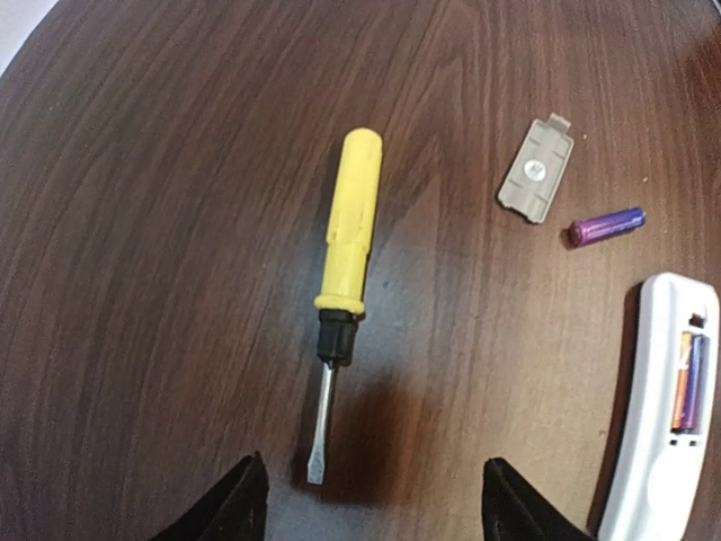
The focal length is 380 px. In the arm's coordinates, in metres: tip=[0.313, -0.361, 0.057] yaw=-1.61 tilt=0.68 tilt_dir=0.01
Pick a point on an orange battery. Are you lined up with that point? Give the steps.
Orange battery: pixel (679, 402)
Spot straight below the gripper: (379, 445)
Offset right in the image: about 0.133 m
Offset up in the image: about 0.008 m
Image right, in the arm's axes = (cos(yaw), sin(yaw)) = (cos(-1.61), sin(-1.61)) = (-0.039, -0.999)
Image up, in the arm's axes = (-sin(yaw), cos(yaw)) = (0.999, -0.039)
Move = offset right * image right + offset up * image up = 0.133 * (-0.039, -0.999) + 0.008 * (0.999, -0.039) = (0.003, -0.133) m
Goal = tip + move = (0.313, -0.361) + (0.003, -0.133) = (0.316, -0.494) m
Distance to move = sqrt(0.003^2 + (-0.133)^2) = 0.133 m
Lined up (within 0.02 m)? 0.133 >= 0.02, so no
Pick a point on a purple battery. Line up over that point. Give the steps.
Purple battery: pixel (587, 231)
Spot straight below the gripper: (379, 445)
Offset right in the image: about 0.095 m
Offset up in the image: about 0.088 m
Image right, in the arm's axes = (cos(yaw), sin(yaw)) = (cos(-1.61), sin(-1.61)) = (-0.039, -0.999)
Image up, in the arm's axes = (-sin(yaw), cos(yaw)) = (0.999, -0.039)
Move = offset right * image right + offset up * image up = 0.095 * (-0.039, -0.999) + 0.088 * (0.999, -0.039) = (0.084, -0.098) m
Goal = tip + move = (0.313, -0.361) + (0.084, -0.098) = (0.397, -0.459) m
Distance to move = sqrt(0.084^2 + (-0.098)^2) = 0.129 m
Lined up before moving (within 0.02 m)? 0.129 >= 0.02, so no
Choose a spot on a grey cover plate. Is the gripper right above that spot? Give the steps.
Grey cover plate: pixel (532, 180)
Spot straight below the gripper: (379, 445)
Offset right in the image: about 0.073 m
Offset up in the image: about 0.116 m
Image right, in the arm's axes = (cos(yaw), sin(yaw)) = (cos(-1.61), sin(-1.61)) = (-0.039, -0.999)
Image up, in the arm's axes = (-sin(yaw), cos(yaw)) = (0.999, -0.039)
Move = offset right * image right + offset up * image up = 0.073 * (-0.039, -0.999) + 0.116 * (0.999, -0.039) = (0.113, -0.077) m
Goal = tip + move = (0.313, -0.361) + (0.113, -0.077) = (0.426, -0.438) m
Distance to move = sqrt(0.113^2 + (-0.077)^2) = 0.137 m
Lined up (within 0.02 m)? 0.137 >= 0.02, so no
